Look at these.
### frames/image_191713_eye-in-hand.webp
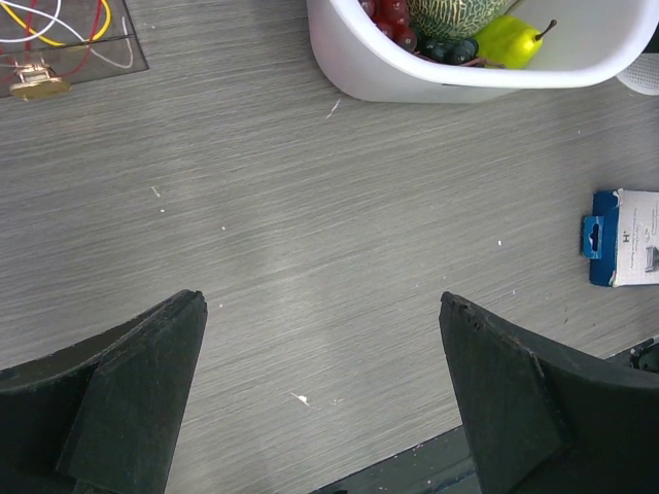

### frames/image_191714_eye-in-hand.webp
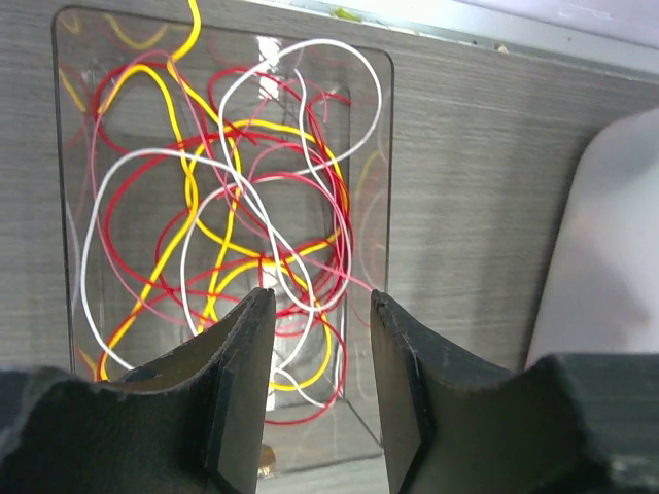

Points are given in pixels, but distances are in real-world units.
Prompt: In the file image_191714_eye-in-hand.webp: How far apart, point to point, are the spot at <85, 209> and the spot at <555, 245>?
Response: 33.9 cm.

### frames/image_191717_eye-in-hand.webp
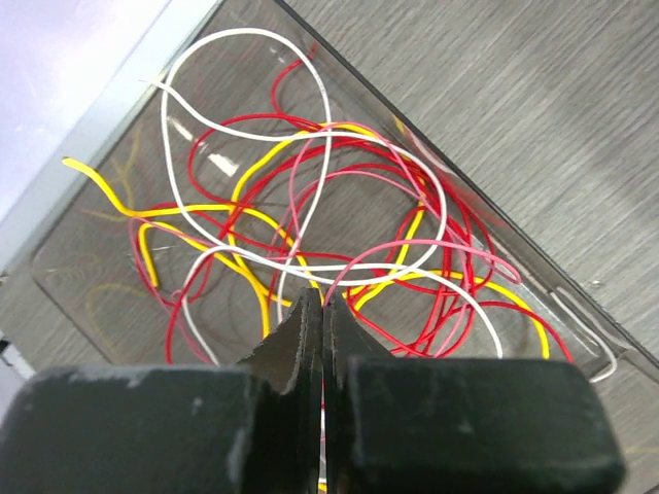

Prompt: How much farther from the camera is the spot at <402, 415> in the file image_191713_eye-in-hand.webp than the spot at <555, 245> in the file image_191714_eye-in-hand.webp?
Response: 11.3 cm.

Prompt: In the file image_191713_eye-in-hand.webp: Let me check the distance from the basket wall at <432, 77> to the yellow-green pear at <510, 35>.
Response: 14.9 cm.

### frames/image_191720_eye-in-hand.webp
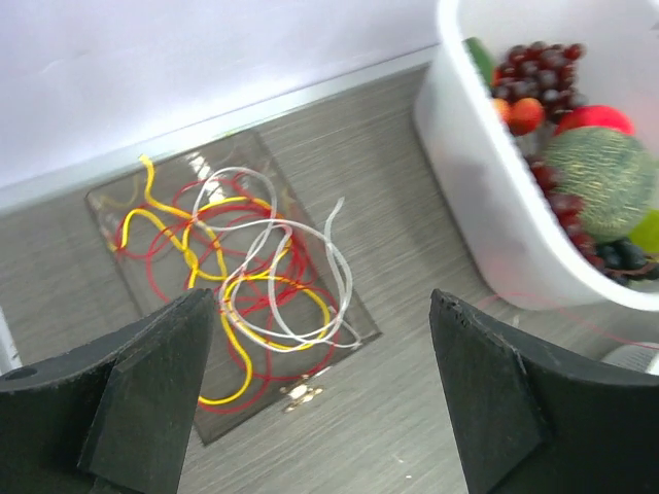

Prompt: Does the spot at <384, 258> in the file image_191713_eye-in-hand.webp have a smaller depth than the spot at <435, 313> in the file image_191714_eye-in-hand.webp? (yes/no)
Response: No.

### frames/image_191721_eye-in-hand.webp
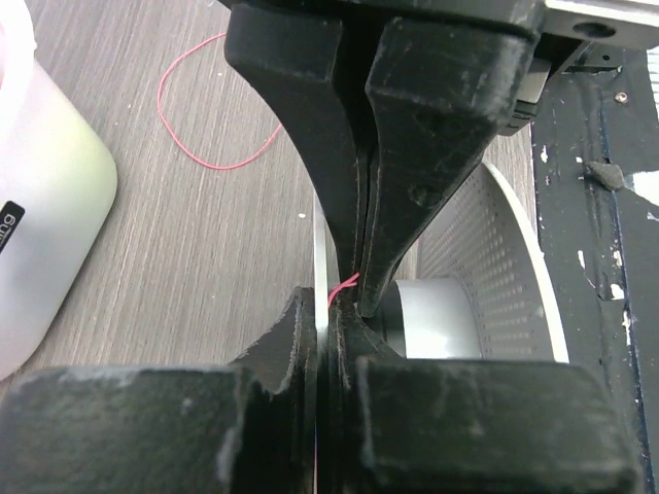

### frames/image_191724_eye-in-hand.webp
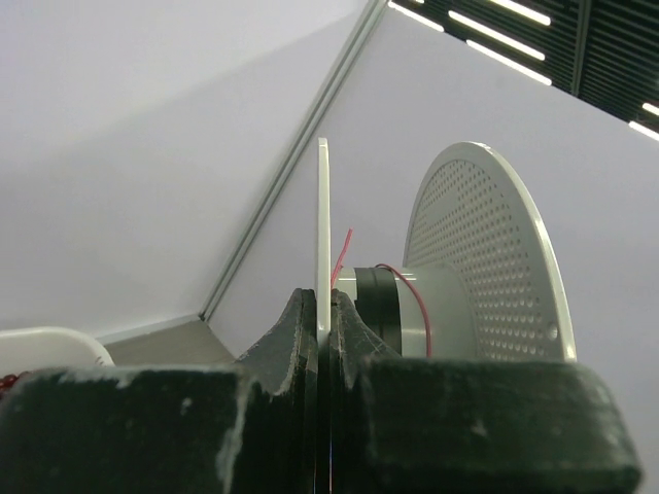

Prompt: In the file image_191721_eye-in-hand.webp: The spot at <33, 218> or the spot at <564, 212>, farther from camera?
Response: The spot at <564, 212>.

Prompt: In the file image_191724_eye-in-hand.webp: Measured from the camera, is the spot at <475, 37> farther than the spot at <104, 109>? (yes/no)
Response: Yes.

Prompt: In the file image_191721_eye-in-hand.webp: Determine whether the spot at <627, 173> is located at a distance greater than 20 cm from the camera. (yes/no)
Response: Yes.

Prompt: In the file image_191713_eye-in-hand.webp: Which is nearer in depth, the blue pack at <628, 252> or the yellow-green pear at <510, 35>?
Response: The yellow-green pear.

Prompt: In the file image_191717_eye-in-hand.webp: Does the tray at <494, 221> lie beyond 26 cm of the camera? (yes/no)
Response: No.

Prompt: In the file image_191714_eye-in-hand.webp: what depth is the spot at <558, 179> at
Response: 33.2 cm.

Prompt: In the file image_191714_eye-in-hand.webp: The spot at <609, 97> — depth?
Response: 33.8 cm.

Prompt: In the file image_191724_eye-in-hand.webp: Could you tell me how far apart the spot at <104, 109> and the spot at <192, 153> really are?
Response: 19.4 cm.

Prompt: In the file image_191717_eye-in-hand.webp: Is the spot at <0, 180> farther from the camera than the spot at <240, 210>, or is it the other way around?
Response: The spot at <0, 180>.

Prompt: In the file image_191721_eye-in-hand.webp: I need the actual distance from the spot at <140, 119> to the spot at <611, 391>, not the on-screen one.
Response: 44.6 cm.

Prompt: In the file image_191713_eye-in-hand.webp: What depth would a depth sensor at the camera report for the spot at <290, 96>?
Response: 38.9 cm.

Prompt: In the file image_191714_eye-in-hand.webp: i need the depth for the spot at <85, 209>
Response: 23.0 cm.

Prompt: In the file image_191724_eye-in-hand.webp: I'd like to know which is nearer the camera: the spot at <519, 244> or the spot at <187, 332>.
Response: The spot at <519, 244>.

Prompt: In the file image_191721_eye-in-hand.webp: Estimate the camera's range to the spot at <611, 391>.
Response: 27.9 cm.

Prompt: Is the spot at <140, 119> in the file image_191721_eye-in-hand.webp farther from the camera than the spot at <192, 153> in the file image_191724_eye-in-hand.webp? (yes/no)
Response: No.

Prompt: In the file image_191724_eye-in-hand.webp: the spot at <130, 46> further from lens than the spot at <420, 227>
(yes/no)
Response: Yes.

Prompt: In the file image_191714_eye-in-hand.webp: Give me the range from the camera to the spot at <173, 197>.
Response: 24.3 cm.

